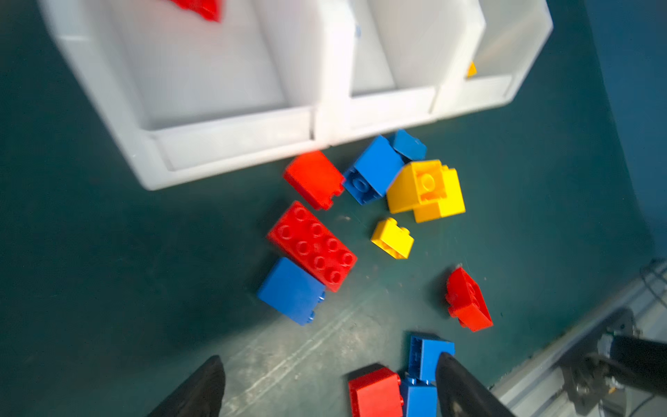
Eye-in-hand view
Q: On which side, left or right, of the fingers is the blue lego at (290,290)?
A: left
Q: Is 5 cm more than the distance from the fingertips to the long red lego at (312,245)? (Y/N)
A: N.
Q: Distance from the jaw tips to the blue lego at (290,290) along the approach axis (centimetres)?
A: 6.7
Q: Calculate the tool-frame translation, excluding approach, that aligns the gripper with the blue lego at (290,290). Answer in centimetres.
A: left: 2.6, down: 2.5
